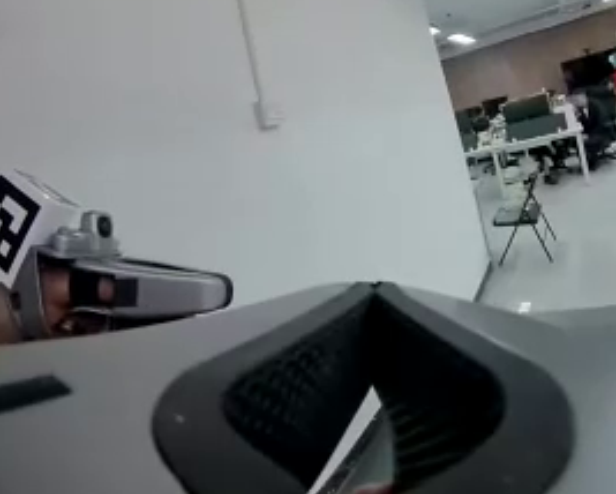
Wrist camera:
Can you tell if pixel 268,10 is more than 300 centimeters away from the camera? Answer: No.
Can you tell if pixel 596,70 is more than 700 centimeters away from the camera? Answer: No.
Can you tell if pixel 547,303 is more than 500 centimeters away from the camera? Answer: No.
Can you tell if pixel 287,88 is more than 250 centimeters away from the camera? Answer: No.
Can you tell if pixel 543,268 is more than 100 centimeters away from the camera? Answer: Yes.
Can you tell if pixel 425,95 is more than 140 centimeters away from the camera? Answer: Yes.
